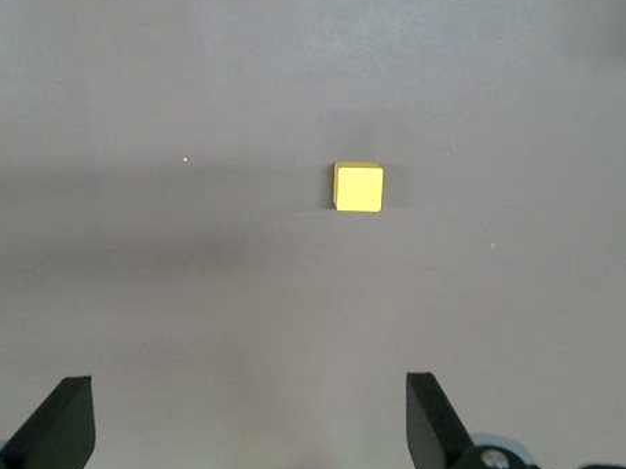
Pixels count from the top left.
The lateral move that lines the hand up with the yellow block is 0.09 metres right.
Only counting the approach direction, the yellow block is forward of the fingertip plane by 0.43 metres.
To point right at the yellow block, the image-frame shift for the gripper is up.
